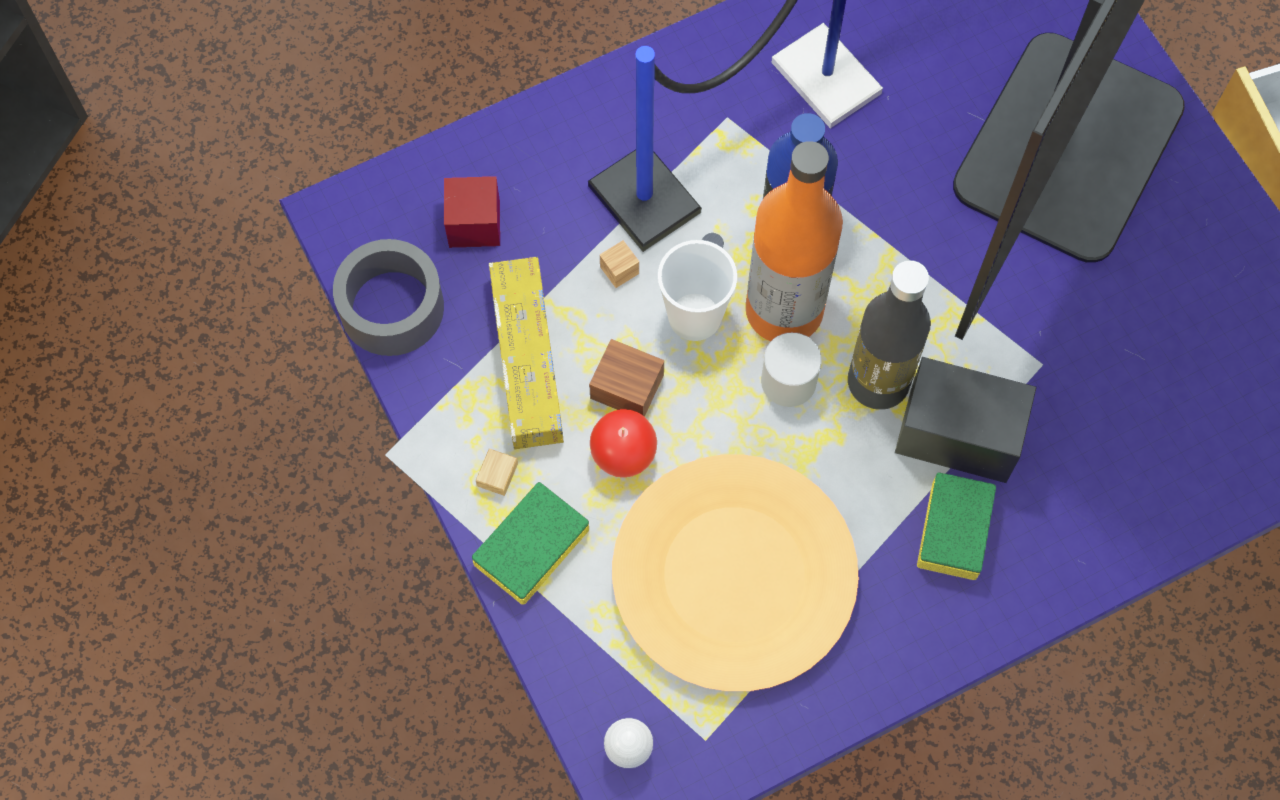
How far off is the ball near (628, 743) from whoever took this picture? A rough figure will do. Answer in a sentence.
The depth is 5 feet.
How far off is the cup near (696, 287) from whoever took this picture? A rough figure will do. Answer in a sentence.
The depth is 6 feet.
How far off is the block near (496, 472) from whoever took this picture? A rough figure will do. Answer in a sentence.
The depth is 6 feet.
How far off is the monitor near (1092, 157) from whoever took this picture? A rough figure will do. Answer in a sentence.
The depth is 6 feet.
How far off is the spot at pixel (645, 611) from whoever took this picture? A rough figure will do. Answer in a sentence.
The depth is 6 feet.
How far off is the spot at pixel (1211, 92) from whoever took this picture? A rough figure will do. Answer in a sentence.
The depth is 9 feet.
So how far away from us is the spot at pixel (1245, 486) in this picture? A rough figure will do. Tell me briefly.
Estimated at 6 feet.
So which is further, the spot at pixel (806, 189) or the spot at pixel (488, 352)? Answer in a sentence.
The spot at pixel (488, 352) is further away.
